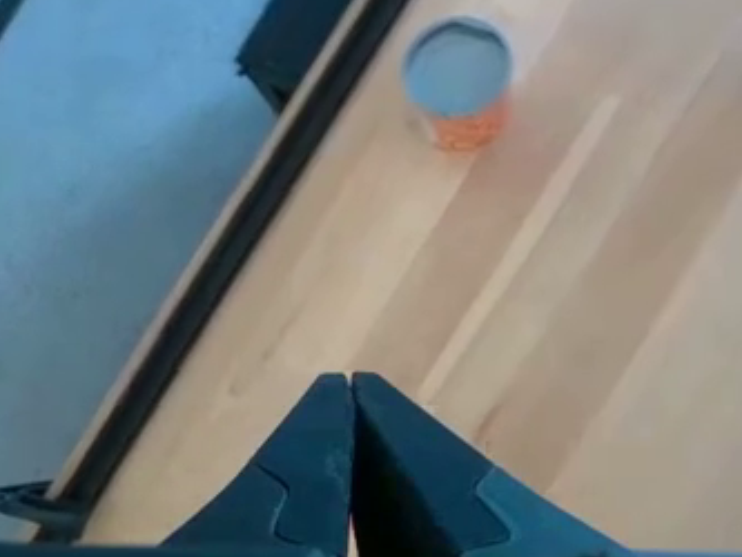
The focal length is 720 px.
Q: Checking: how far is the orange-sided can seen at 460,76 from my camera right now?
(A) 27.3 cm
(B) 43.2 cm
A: B
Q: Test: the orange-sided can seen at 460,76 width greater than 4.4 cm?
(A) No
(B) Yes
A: B
